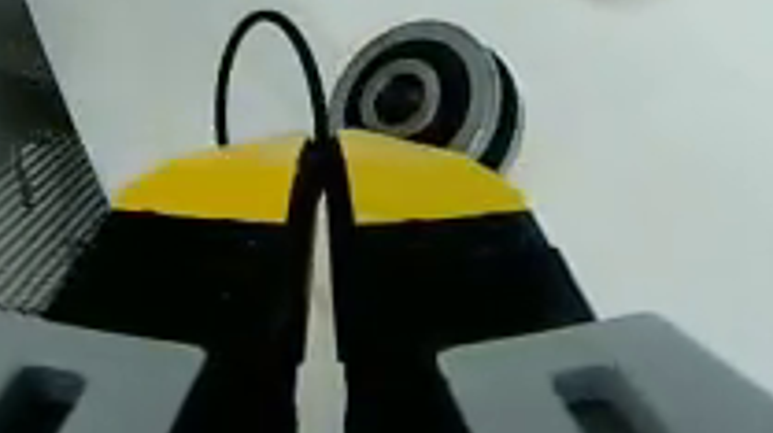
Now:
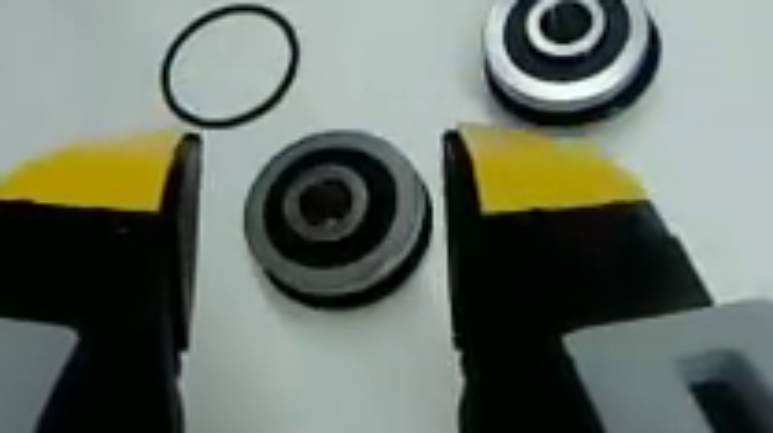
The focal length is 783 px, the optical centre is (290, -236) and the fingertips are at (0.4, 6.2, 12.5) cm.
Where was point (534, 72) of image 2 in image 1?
out of view
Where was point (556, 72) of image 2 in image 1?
out of view
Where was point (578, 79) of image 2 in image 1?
out of view
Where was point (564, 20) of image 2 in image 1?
out of view
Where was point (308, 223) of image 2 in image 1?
[386, 123]
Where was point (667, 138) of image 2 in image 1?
out of view
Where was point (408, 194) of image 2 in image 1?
[480, 73]
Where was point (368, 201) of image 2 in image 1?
[440, 89]
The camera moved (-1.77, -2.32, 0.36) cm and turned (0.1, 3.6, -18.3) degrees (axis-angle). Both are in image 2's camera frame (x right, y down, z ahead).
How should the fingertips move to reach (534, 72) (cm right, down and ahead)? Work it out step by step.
Same point in image 1: out of view, so can't triangulate
Depth by eye ≈ 16.9 cm
Right of the camera ≈ 5.8 cm
Down from the camera ≈ 7.3 cm
Offset = (right, down, depth) − fingertips = (5.8, 7.3, 16.9) − (0.4, 6.2, 12.5) = (5.4, 1.1, 4.4) cm
Would closing now pinch that exact spot? no
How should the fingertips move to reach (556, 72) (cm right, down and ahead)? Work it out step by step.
Same point in image 1: out of view, so can't triangulate
Depth by eye ≈ 16.7 cm
Right of the camera ≈ 6.3 cm
Down from the camera ≈ 7.2 cm
Offset = (right, down, depth) − fingertips = (6.3, 7.2, 16.7) − (0.4, 6.2, 12.5) = (5.9, 1.0, 4.2) cm
Would closing now pinch that exact spot? no
